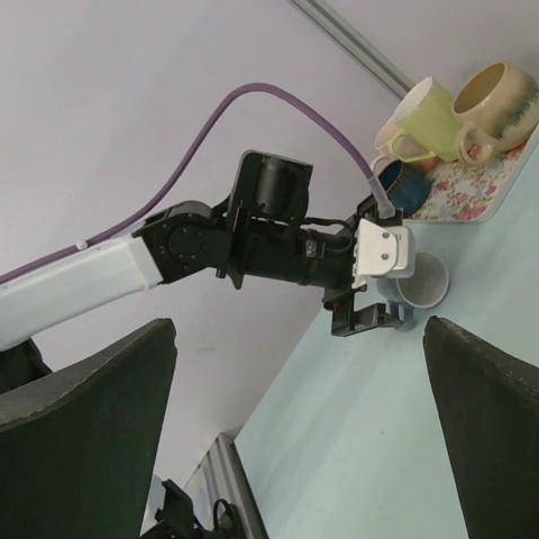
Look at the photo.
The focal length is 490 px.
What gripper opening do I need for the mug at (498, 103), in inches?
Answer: 3.9 inches
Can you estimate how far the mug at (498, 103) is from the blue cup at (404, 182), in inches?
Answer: 7.4 inches
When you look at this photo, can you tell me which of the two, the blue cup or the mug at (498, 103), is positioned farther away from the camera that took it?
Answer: The blue cup
